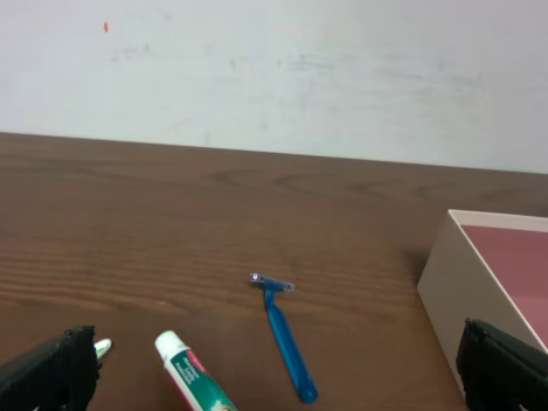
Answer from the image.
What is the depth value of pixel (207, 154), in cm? 59.0 centimeters
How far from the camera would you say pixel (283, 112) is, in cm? 59.0 centimeters
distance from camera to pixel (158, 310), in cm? 31.6 centimeters
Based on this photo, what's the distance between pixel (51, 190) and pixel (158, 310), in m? 0.250 meters
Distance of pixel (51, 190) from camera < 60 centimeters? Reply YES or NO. YES
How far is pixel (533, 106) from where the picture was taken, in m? 0.596 meters
